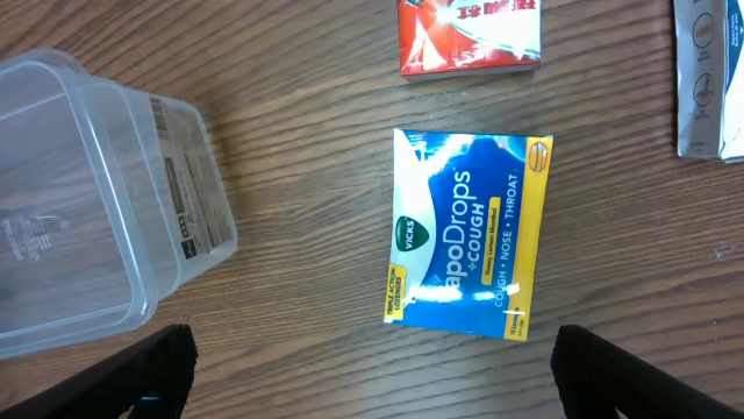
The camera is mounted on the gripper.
The red box located at (466, 36) is the target; the vertical direction the yellow label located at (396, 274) needs to travel in the image is up.
The gripper is, relative to the yellow label in this image, on the left.
From the red box located at (466, 36), the jaws are off to the left as seen in the photo.
